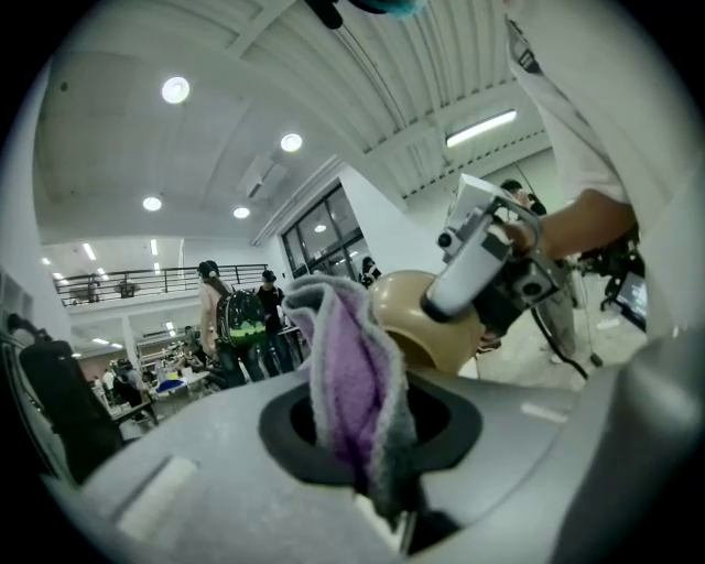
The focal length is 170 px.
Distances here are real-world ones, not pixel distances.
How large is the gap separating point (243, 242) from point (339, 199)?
4.291 metres

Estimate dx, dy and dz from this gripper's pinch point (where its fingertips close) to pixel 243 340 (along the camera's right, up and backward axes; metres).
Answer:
(-0.889, -0.413, -0.957)

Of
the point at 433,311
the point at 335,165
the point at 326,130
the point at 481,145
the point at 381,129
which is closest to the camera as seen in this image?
the point at 433,311

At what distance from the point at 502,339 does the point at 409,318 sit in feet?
8.159

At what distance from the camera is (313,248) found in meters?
5.717

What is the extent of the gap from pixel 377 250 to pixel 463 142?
3.082m

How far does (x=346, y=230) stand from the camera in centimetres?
505.4

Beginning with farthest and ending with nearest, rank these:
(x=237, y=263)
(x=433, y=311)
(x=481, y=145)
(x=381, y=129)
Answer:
1. (x=237, y=263)
2. (x=481, y=145)
3. (x=381, y=129)
4. (x=433, y=311)

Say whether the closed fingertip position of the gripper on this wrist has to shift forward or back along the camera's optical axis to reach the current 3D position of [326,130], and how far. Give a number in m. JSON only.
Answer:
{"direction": "forward", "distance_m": 1.176}

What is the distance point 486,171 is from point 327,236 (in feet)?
15.771

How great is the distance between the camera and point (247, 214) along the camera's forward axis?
4.822 meters

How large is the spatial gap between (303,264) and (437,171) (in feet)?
16.682

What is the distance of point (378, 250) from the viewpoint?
432.0cm

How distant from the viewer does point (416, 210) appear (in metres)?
3.741

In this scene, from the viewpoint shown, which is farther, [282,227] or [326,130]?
[282,227]

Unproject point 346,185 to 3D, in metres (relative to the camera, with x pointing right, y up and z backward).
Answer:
(-0.423, 2.787, -4.550)

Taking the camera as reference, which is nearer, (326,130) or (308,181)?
(326,130)

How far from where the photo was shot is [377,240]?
4.313m

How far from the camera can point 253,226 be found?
6.079 meters

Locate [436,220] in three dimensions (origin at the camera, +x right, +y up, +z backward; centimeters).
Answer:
(176.7, 136.4, -356.6)

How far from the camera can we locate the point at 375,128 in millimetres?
1653

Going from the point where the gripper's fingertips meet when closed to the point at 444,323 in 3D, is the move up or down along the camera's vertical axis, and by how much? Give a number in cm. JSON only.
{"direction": "up", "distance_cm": 2.2}

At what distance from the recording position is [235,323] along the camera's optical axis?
3.418 ft

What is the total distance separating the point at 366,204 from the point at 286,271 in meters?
3.810

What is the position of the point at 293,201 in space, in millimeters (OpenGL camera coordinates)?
(-2243, 2626, -5050)

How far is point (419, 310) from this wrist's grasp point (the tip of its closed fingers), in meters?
0.047

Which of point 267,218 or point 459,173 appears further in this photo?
point 267,218
